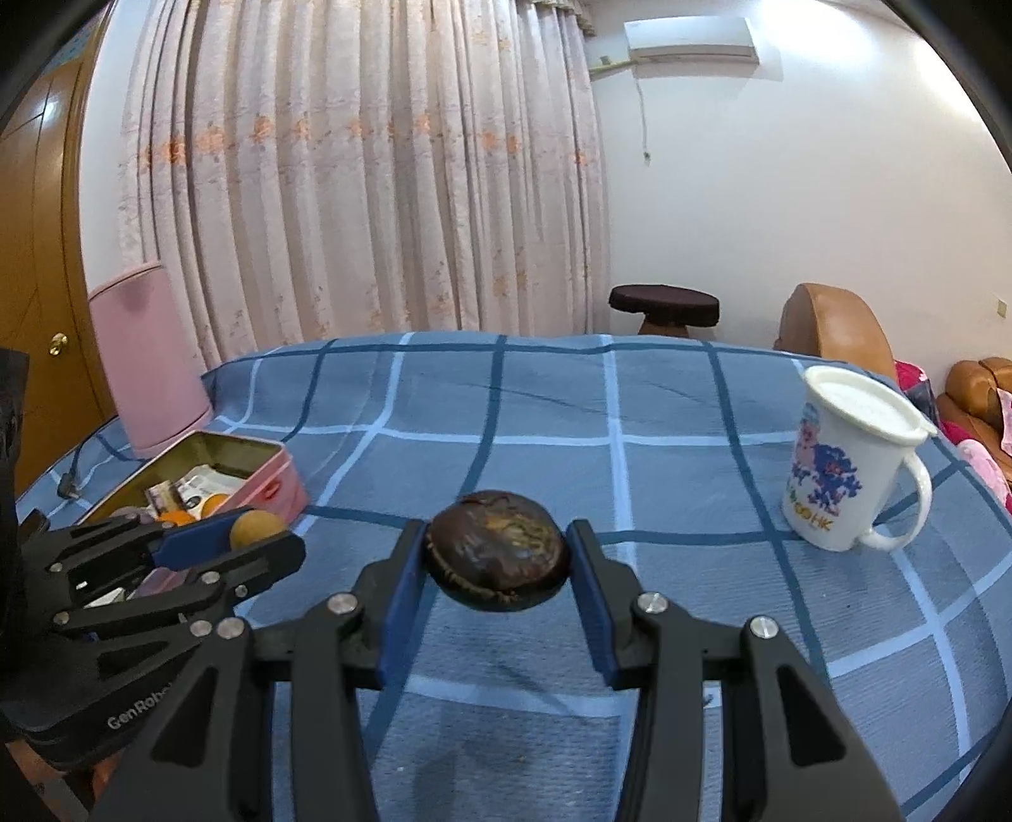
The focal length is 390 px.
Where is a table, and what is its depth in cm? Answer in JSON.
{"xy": [633, 405], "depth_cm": 31.9}
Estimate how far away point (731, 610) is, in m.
0.158
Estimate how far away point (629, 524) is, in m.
0.222
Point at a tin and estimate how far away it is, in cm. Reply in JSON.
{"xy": [266, 487], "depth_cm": 22.2}
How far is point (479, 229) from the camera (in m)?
1.453
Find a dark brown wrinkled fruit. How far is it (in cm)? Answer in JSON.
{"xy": [498, 558], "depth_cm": 9.8}
